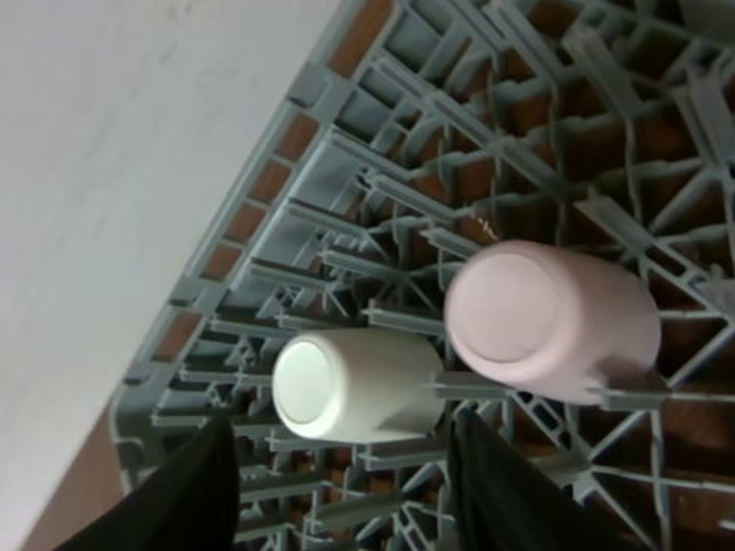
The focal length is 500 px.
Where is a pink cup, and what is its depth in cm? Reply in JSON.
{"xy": [551, 318], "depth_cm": 18.7}
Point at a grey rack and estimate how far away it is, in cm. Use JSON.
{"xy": [419, 66], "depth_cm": 37.2}
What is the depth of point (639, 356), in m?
0.214
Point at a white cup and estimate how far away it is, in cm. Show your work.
Pixel: (355, 398)
Edge pixels: (358, 329), (358, 442)
Apparent size = 442 - 329 = 113 px
Actual size ≈ 6.1 cm
Depth = focal length · actual size / apparent size = 500 · 6.1 / 113 = 27.0 cm
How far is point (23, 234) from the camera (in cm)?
47.8
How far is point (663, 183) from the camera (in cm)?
25.0
